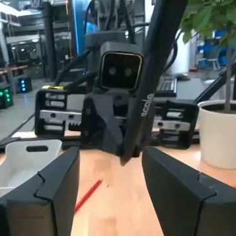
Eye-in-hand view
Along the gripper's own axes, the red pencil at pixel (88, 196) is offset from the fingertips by 2 cm left, 24 cm down and 26 cm forward.
